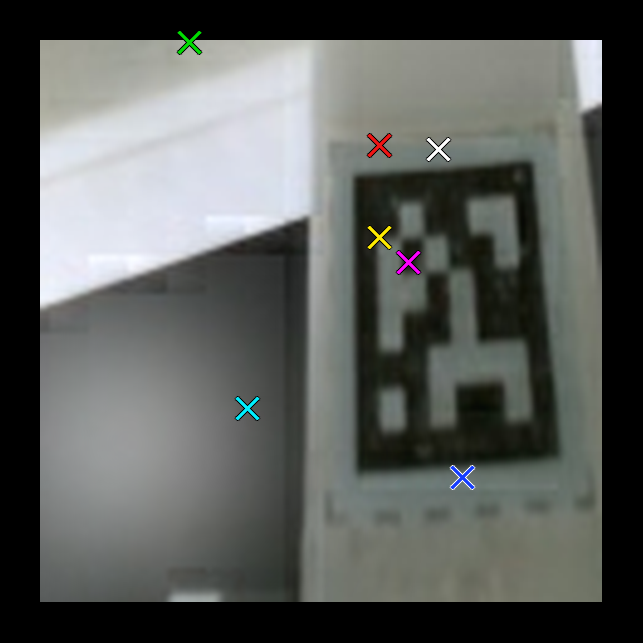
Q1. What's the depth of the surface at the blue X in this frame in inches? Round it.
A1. That's 3 in.

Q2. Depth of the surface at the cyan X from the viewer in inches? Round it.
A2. Estimated at 10 in.

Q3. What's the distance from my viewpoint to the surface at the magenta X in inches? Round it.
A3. 3 in or so.

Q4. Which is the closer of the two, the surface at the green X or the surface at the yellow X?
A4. The closer one is the surface at the yellow X.

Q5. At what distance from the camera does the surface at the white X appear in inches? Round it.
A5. Depth: 3 in.

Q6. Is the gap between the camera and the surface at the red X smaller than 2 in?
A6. no

